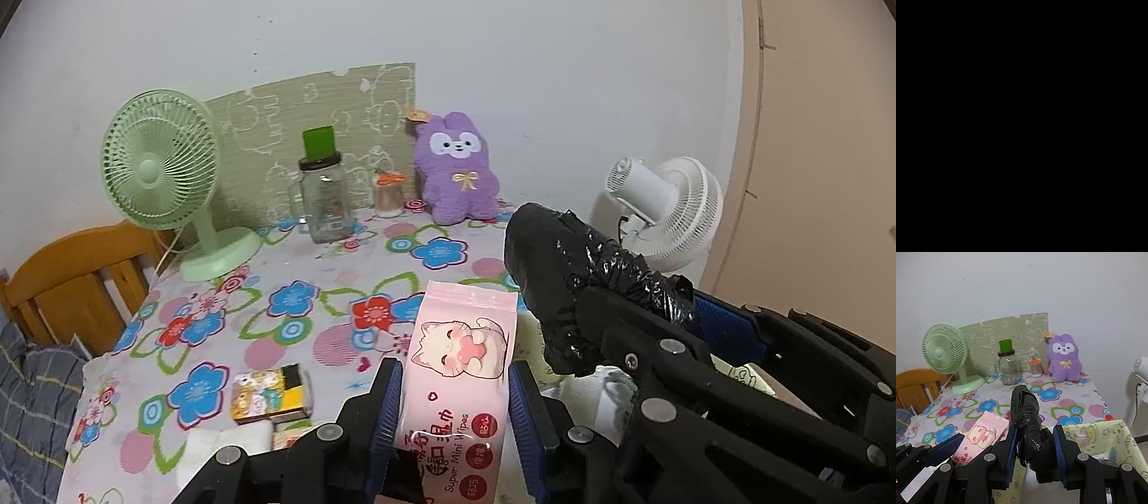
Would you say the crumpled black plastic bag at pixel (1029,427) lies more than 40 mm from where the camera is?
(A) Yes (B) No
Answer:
A
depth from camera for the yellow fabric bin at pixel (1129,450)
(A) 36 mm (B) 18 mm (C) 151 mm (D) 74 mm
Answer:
C
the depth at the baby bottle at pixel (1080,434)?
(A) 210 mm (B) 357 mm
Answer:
A
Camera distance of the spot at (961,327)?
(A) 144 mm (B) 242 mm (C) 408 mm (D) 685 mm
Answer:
D
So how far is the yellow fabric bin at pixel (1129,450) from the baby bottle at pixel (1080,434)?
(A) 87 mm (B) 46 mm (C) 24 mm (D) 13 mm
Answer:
A
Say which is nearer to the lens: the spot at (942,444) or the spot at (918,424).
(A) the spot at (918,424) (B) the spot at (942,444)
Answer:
B
